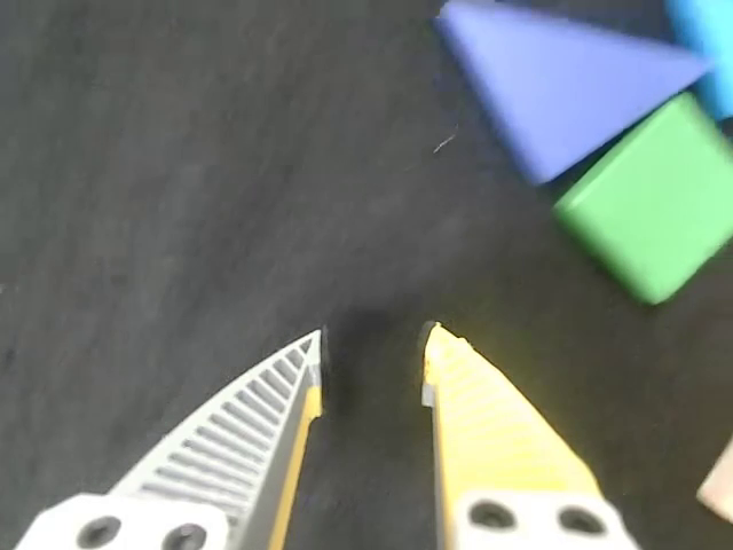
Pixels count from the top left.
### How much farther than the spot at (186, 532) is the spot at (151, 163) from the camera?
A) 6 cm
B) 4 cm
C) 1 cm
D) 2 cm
A

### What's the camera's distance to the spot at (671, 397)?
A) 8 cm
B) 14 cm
B

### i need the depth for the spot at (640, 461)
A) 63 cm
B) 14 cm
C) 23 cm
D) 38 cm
B

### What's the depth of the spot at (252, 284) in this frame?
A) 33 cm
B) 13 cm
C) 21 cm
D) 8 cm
B

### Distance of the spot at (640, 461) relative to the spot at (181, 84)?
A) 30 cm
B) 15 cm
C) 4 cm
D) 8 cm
B

